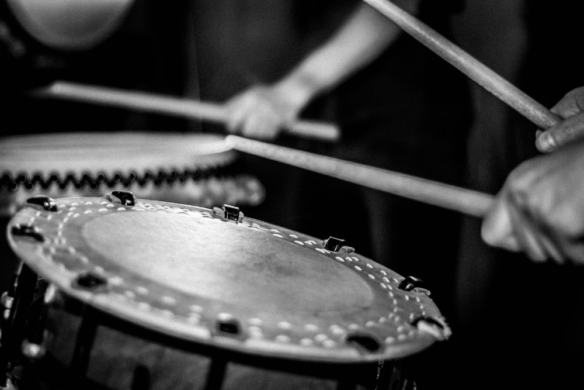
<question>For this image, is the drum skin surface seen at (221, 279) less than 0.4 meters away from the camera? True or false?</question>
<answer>False</answer>
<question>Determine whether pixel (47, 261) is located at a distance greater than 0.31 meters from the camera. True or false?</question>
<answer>True</answer>
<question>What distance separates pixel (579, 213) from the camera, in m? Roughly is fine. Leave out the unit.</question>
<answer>0.62</answer>
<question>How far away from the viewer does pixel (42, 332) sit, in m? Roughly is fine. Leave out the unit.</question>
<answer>0.66</answer>
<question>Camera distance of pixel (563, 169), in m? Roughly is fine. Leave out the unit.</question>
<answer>0.63</answer>
